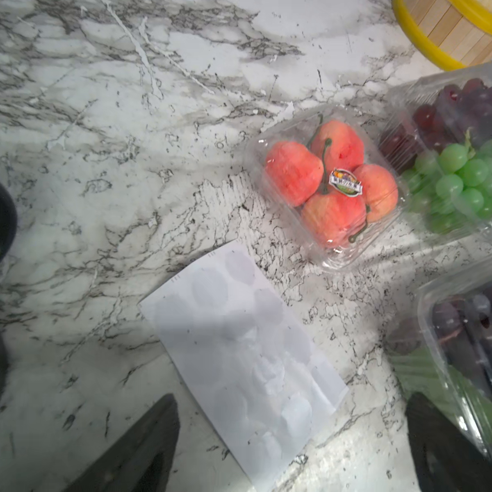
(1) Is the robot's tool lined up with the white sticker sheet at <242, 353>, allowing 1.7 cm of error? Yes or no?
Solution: no
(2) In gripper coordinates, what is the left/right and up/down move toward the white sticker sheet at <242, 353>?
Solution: left 2.6 cm, down 3.3 cm
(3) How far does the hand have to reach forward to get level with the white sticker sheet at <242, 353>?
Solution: 5.4 cm
